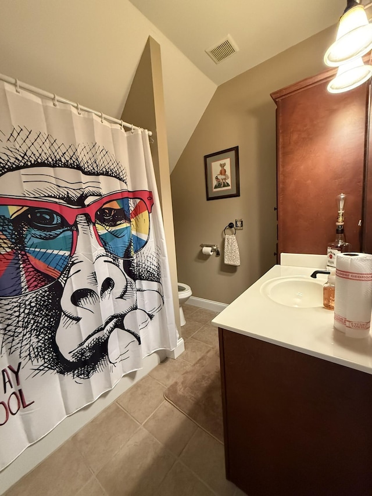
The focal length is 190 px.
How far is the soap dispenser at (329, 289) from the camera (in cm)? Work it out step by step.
Edge pixels: (329, 270), (328, 309)
True size ~ 16.5 cm
Size in the image = sqrt((329 - 328)**2 + (309 - 270)**2) = 39 px
Distance = focal length * true size / size in the image = 190 * 16.5 / 39 = 80.4 cm
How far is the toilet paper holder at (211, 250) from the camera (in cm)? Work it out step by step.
Edge pixels: (201, 249), (219, 251)
True size ~ 22.5 cm
Size in the image = sqrt((219 - 201)**2 + (251 - 249)**2) = 18 px
Distance = focal length * true size / size in the image = 190 * 22.5 / 18 = 237.5 cm
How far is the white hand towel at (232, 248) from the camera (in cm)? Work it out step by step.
Edge pixels: (231, 234), (232, 265)
True size ~ 34.7 cm
Size in the image = sqrt((232 - 231)**2 + (265 - 234)**2) = 31 px
Distance = focal length * true size / size in the image = 190 * 34.7 / 31 = 212.7 cm
